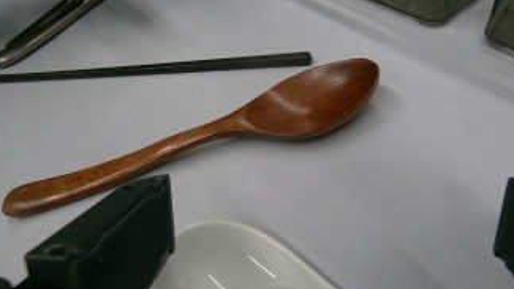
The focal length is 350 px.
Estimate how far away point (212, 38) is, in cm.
23.1
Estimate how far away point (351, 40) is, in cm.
20.7
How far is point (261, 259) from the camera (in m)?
0.12
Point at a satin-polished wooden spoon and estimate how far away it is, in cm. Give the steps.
Pixel: (318, 98)
Edges: (11, 215), (377, 78)
Size in pixels = √((377 - 11)² + (215 - 78)²) = 391 px
Physical size ≈ 17.7 cm
Depth = focal length · physical size / size in pixels = 350 · 17.7 / 391 = 15.8 cm
